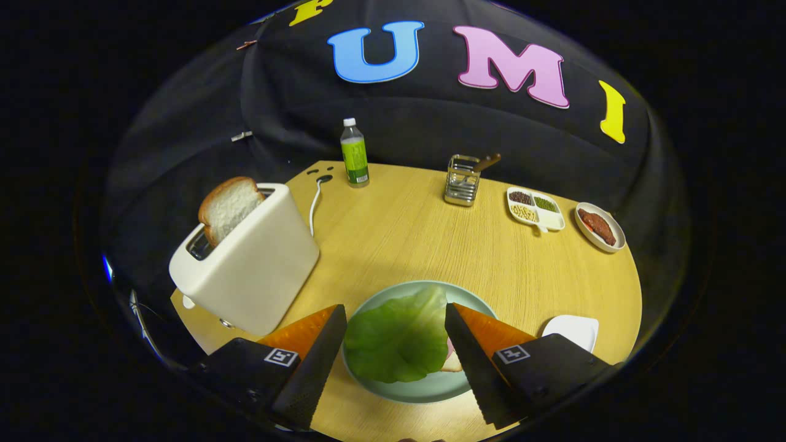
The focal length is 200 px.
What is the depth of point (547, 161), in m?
0.504
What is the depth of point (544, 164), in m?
0.517
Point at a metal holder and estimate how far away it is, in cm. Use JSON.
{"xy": [461, 178], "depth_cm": 44.0}
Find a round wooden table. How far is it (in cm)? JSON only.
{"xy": [399, 233], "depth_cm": 40.2}
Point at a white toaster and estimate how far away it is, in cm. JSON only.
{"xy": [252, 264], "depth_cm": 18.4}
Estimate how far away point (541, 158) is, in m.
0.508
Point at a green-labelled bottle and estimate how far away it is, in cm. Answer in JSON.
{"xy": [354, 154], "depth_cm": 47.8}
